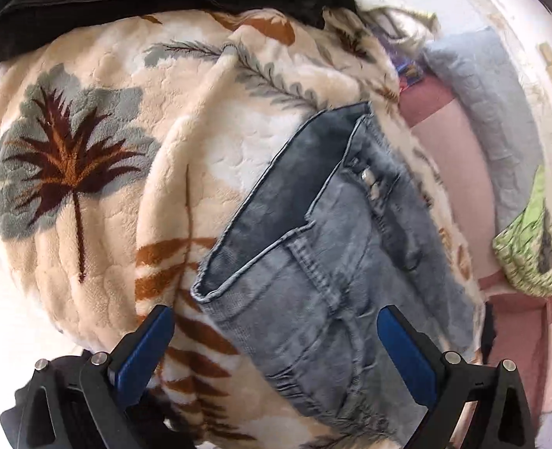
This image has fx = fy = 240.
Prompt: Determine the distance from pixel (273, 441) to pixel (421, 98). (Unit: cm) Round it.
Response: My estimate is 75 centimetres.

Prompt: I'd like the distance from the camera to pixel (425, 285). (Unit: cm) Round it.
Response: Maybe 26 centimetres.

Prompt: what is distance between pixel (376, 175) and pixel (379, 259)
(Unit: cm) Round it.
Response: I get 8 centimetres.

Prompt: In this picture, how far from the camera is pixel (376, 175) (cm)? Round it.
Response: 22 centimetres or so.

